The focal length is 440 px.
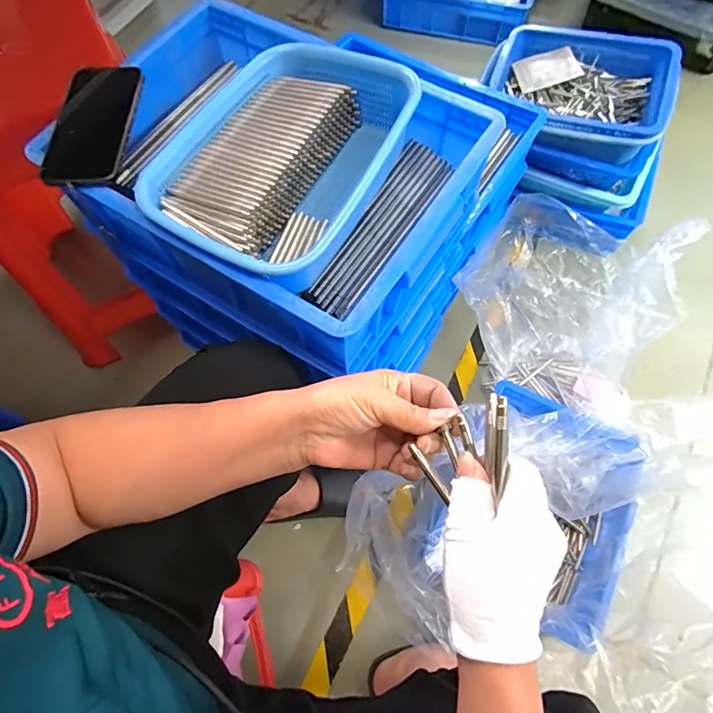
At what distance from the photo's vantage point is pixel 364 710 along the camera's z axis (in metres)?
0.40

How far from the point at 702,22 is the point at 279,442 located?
4.835 feet

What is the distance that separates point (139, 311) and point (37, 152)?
0.42 meters

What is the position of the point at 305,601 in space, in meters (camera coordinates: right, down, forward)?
(-0.087, 0.415, 0.723)

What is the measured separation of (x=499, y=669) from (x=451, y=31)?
156.6 cm

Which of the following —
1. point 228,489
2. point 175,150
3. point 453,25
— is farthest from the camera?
point 453,25

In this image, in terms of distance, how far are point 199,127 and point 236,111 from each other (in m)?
0.05

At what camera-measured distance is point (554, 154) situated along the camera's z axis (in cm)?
85.5

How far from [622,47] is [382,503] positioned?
3.119 feet

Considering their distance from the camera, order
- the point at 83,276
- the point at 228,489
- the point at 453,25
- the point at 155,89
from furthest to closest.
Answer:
the point at 453,25 → the point at 83,276 → the point at 155,89 → the point at 228,489

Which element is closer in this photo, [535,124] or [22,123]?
[22,123]

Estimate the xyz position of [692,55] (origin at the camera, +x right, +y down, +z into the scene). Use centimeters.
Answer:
(91.0, -80.9, 127.9)

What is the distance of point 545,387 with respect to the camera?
0.87 metres

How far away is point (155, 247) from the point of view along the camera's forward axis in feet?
1.67

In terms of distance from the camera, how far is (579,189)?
908mm

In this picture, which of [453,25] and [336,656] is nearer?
[336,656]

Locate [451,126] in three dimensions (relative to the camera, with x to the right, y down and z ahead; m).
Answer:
(0.104, -0.252, 0.510)

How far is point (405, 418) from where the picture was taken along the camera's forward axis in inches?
12.41

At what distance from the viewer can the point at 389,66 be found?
1.629 feet

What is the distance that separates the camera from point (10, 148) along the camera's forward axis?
1.860ft

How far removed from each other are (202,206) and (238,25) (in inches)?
11.28

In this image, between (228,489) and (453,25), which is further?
(453,25)

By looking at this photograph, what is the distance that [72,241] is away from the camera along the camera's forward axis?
1038mm
